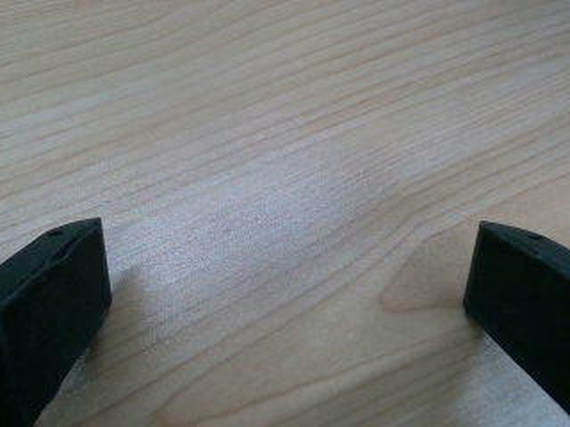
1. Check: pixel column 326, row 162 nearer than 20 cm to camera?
Yes.
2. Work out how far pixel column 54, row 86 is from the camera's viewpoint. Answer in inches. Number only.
5
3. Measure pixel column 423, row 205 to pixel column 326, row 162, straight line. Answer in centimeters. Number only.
3
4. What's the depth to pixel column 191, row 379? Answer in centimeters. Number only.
9
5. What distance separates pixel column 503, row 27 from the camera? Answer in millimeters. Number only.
153
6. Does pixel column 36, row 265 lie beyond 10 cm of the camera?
No.
